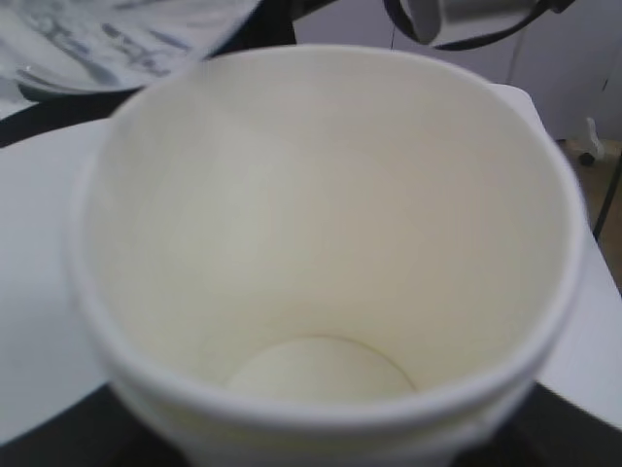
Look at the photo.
Is the surface at (23, 275) at less than 20 cm from the camera? (Y/N)
Answer: N.
Tell me the distance from the viewpoint to the surface at (39, 293). Answer in cm.
Answer: About 28.2 cm.
How much farther than the surface at (49, 439) is the surface at (608, 129) from the camera? Answer in cm.
Answer: The gap is 141.6 cm.
Is the surface at (538, 64) nearer than 100 cm to the camera or not? (Y/N)
Answer: N.
